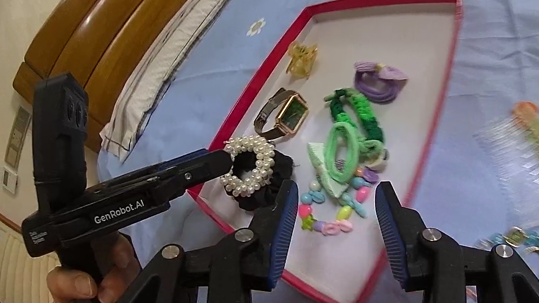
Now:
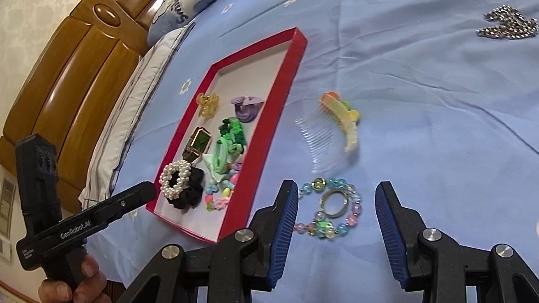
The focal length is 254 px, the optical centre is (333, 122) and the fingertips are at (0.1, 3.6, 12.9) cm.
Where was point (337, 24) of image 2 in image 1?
[507, 5]
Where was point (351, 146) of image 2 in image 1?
out of view
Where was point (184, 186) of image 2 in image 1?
[263, 182]
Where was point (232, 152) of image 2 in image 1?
[364, 152]
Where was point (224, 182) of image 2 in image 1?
[344, 196]
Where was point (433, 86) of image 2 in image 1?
out of view
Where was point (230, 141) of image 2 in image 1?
[356, 130]
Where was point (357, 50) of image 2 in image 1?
out of view
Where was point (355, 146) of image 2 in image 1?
out of view
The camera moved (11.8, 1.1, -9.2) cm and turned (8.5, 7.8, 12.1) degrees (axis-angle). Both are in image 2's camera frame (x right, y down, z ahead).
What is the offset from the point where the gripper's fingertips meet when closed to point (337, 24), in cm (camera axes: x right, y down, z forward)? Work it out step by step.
Same point in image 1: (507, 5)
Lens distortion: too large to triangulate
Depth by eye: about 32.5 cm
Right of the camera: about 0.6 cm
Down from the camera: about -13.2 cm
From the fingertips = (right, down, depth) - fingertips = (0.6, -13.2, 32.5) - (0.1, 3.6, 12.9) = (0.5, -16.8, 19.6) cm
Between the fingers? no
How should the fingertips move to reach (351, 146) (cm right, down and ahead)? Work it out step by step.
Same point in image 1: out of view, so can't triangulate
Depth by eye: about 21.1 cm
Right of the camera = (x - centre x) * depth / focal length = (351 - 333) * 21.1 / 254 = 1.5 cm
Down from the camera = (y - centre y) * depth / focal length = (146 - 122) * 21.1 / 254 = 2.0 cm
From the fingertips = (right, down, depth) - fingertips = (1.5, 2.0, 21.1) - (0.1, 3.6, 12.9) = (1.4, -1.6, 8.2) cm
Between the fingers? no
